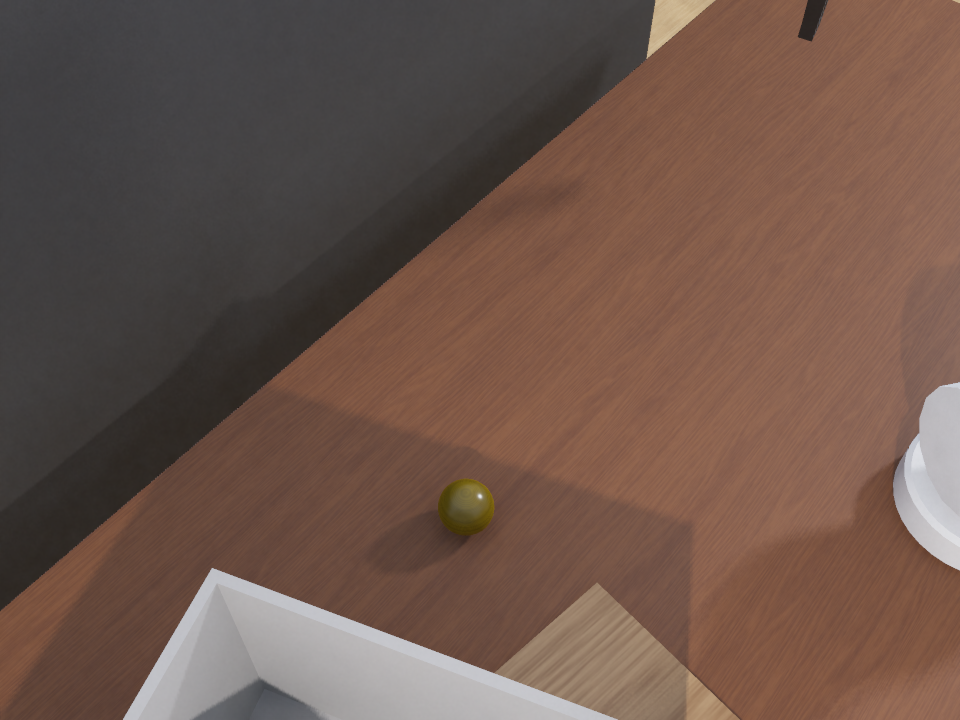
Prompt: Relative to the camera, is the spot at pixel 631,299 farther off than the ball near 466,507?
Response: Yep

Prompt: Which object has the greater depth, the spot at pixel 567,267 or the spot at pixel 372,671?
Response: The spot at pixel 567,267

Prompt: In this photo, does the spot at pixel 137,481 lie less than 0.5 meters from the point the shot was taken from?
Response: Nope

Prompt: What is the distance between the camera and the spot at pixel 615,49?
Response: 1.501 meters

Prompt: In this picture, how far from the camera is the spot at pixel 576,322?
Response: 0.927 meters

